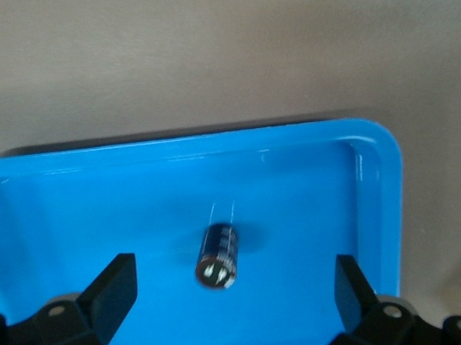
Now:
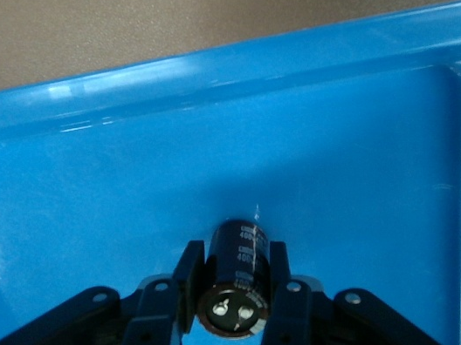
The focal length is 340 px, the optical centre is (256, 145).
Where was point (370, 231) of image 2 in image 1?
[305, 234]
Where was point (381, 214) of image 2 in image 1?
[311, 224]
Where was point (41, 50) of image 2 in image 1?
[115, 118]
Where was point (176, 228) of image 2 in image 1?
[186, 228]
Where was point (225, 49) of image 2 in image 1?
[228, 135]
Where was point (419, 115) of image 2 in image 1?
[333, 168]
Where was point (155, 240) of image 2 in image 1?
[172, 235]
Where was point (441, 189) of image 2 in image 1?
[346, 211]
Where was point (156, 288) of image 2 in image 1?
on the gripper
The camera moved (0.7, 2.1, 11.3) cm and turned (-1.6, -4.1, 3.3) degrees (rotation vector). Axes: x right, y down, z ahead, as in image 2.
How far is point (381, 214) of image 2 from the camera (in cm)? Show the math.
Same point in image 1: (311, 224)
Lens distortion: small
With the camera's turn undone = (311, 224) rotated by (1.6, 4.1, -3.3) degrees = (340, 211)
Disparity in x = 340 - 381 = -41 px
Pixels from centre = 340 - 256 = 84 px
Depth = (focal length * move right - pixels from centre * move ahead) / disparity = (340 * 0.7 - 84 * 11.3) / (-41) = (238 - 949.2) / (-41) = -711.2 / (-41) = 17.3 cm
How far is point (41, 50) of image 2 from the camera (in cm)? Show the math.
Same point in image 1: (115, 118)
Lens distortion: small
With the camera's turn undone = (115, 118) rotated by (1.6, 4.1, -3.3) degrees = (141, 117)
Disparity in x = 141 - 41 = 100 px
Pixels from centre = 141 - 256 = -115 px
Depth = (focal length * move right - pixels from centre * move ahead) / disparity = (340 * 0.7 - (-115) * 11.3) / 100 = (238 - (-1299.5)) / 100 = 1537.5 / 100 = 15.4 cm
